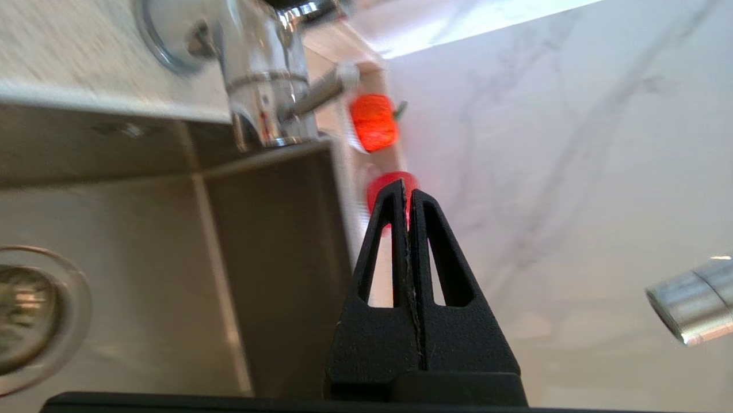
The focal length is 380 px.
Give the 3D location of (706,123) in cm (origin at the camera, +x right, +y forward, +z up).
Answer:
(40.8, 44.7, 9.9)

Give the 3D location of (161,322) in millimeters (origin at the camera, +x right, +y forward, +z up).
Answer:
(-241, 442, -138)

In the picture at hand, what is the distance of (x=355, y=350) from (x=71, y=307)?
40.1 cm

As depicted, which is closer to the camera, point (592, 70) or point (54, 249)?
point (54, 249)

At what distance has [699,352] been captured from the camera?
48.0 cm

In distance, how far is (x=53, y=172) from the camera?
32.5 cm

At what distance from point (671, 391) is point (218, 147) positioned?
25.45 inches

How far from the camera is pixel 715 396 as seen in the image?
1.575 feet

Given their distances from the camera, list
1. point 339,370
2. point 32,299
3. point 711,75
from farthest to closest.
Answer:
point 711,75, point 32,299, point 339,370

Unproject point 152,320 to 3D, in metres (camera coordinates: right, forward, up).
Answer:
(-0.247, 0.431, -0.132)

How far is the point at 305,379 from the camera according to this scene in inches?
20.50

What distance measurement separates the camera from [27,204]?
1.107 ft

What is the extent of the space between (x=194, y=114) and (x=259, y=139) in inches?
3.08

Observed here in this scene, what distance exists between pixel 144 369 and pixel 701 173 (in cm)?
69.2

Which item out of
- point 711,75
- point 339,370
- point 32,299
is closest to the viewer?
point 339,370

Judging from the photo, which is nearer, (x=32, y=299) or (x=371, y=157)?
(x=32, y=299)

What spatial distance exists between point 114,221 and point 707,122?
69.4 cm

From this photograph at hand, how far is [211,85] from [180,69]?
1.05 inches

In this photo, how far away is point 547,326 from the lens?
538mm

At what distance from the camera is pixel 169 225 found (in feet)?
1.56

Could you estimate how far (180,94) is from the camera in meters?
0.23

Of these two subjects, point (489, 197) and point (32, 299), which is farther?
point (489, 197)

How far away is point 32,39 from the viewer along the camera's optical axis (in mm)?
164
